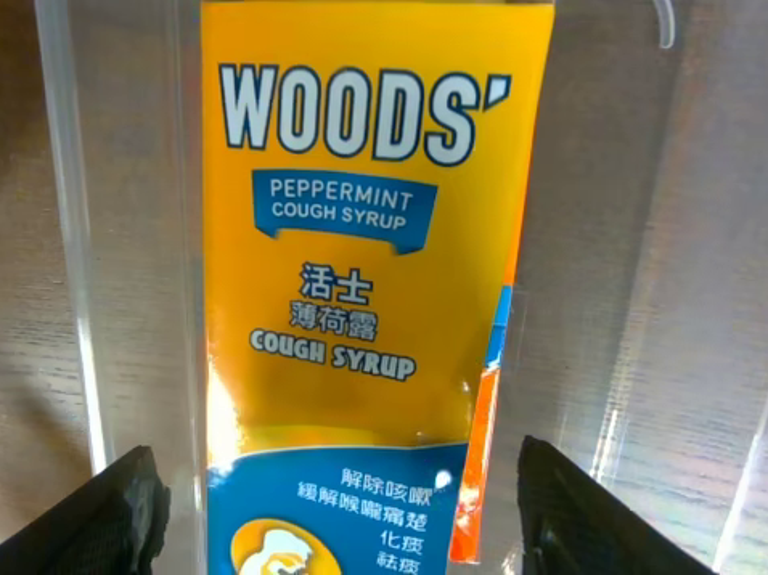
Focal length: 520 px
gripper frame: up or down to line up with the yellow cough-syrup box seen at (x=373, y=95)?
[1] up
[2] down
[1] up

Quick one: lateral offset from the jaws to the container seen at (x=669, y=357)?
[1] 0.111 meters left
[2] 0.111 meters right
[2] 0.111 meters right

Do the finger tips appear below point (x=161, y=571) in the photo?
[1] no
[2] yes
[1] no

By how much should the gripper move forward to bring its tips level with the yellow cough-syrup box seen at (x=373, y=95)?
0.017 meters

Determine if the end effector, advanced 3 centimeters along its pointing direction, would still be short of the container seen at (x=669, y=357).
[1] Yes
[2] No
[1] Yes

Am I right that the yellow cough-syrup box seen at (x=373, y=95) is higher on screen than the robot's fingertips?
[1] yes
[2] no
[1] yes

